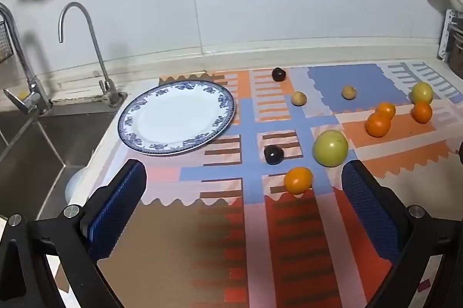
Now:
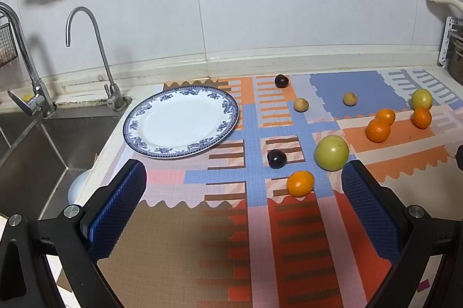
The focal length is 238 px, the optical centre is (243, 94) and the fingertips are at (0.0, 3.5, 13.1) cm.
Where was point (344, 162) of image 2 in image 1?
[344, 159]
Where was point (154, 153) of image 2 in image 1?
[149, 150]
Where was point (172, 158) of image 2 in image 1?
[167, 154]
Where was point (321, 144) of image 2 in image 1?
[319, 139]
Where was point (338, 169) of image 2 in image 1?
[337, 164]
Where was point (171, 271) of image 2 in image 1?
[166, 271]
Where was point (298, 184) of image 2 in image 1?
[296, 180]
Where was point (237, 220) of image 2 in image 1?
[233, 218]
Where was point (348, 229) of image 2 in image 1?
[348, 228]
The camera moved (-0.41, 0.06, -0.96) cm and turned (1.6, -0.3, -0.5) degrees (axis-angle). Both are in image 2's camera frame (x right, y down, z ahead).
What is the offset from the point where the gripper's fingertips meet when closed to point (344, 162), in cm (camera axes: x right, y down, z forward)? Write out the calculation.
Same point in image 1: (344, 159)
Lens distortion: too large to triangulate
Estimated depth ≈ 28.9 cm
Right of the camera ≈ 13.6 cm
Down from the camera ≈ 9.2 cm
Offset = (right, down, depth) - fingertips = (13.6, 9.2, 28.9) - (0.0, 3.5, 13.1) = (13.6, 5.7, 15.8) cm
If I closed now, would that point be between the fingertips? no
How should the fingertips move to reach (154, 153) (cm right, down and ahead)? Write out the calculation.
Same point in image 1: (149, 150)
Lens distortion: small
Corrected for the turn = (149, 150) rotated by (-1.6, 0.3, 0.5) degrees = (149, 156)
Shift in x = 149 - 154 = -5 px, too small to triangulate
Estimated depth ≈ 33.7 cm
Right of the camera ≈ -13.6 cm
Down from the camera ≈ 9.1 cm
Offset = (right, down, depth) - fingertips = (-13.6, 9.1, 33.7) - (0.0, 3.5, 13.1) = (-13.6, 5.6, 20.6) cm
If I closed now, would that point be between the fingertips? no
